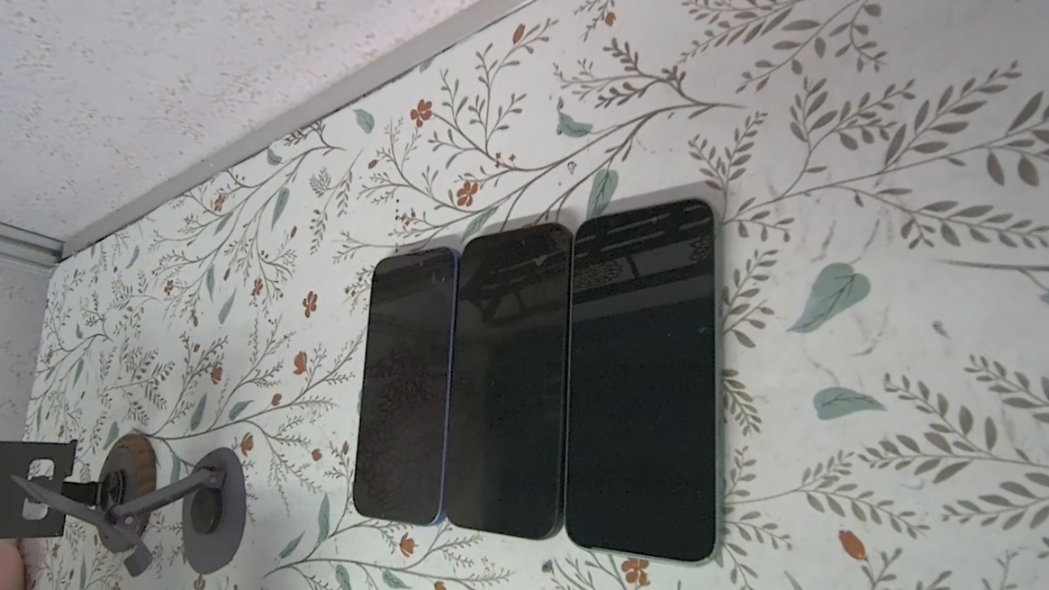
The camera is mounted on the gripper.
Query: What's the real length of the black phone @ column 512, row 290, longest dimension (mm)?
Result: close to 146 mm
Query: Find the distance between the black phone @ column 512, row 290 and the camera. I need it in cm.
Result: About 31.8 cm from the camera.
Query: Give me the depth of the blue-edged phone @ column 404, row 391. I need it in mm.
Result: About 350 mm.
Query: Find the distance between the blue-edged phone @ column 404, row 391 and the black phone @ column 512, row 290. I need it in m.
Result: Straight line: 0.087 m.
